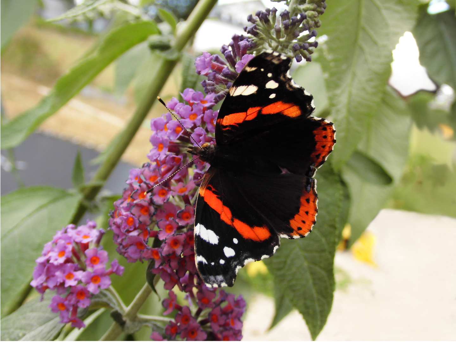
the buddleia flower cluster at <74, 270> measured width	0.9 inches
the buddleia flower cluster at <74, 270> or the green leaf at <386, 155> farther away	The green leaf
